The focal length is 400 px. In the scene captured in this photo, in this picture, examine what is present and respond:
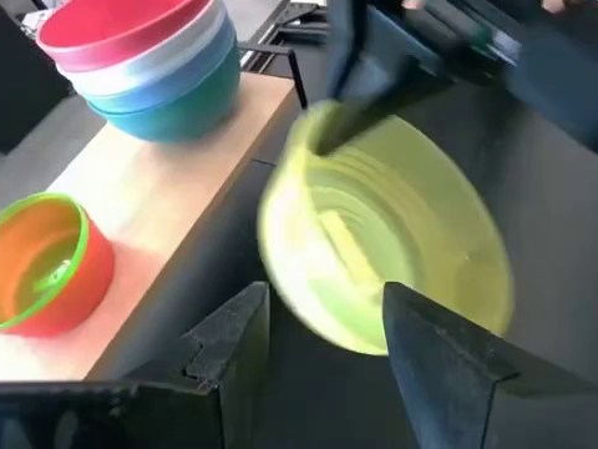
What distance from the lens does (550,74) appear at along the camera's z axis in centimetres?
11.6

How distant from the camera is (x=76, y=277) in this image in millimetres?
284

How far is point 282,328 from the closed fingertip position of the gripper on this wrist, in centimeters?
32.9

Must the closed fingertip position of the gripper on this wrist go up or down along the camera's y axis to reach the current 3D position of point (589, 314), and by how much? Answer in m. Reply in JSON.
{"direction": "down", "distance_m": 0.059}

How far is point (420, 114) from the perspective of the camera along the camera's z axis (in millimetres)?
533

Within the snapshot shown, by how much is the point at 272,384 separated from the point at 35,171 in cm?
226.3

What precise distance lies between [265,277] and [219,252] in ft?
0.246

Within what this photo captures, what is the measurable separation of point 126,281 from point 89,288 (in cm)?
3.0

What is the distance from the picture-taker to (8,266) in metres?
0.332

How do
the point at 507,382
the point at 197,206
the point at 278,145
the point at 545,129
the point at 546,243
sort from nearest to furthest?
the point at 507,382 < the point at 197,206 < the point at 546,243 < the point at 545,129 < the point at 278,145

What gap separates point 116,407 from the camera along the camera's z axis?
35 mm

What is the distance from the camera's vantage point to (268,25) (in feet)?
2.334

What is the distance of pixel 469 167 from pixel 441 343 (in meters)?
0.442

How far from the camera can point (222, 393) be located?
2.38 inches

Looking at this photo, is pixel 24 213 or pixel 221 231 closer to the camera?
pixel 24 213

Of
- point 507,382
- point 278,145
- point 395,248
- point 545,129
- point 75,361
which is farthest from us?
point 278,145

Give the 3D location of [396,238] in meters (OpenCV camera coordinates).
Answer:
(0.051, 0.008, 0.213)

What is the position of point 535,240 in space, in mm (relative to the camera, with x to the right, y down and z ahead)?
(236, 16, 405)

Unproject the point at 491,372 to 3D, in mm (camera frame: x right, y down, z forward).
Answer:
(29, 22, 60)

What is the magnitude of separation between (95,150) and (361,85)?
1.197ft

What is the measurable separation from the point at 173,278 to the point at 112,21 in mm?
286

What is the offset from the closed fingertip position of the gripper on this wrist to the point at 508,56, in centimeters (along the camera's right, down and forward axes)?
(6.0, -7.4, 2.1)

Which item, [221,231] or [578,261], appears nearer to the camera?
[578,261]

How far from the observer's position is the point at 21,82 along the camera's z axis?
2.246m

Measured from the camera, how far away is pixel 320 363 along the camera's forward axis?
0.395 m

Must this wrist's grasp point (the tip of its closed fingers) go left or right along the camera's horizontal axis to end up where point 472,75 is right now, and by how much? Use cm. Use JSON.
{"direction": "right", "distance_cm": 5.7}
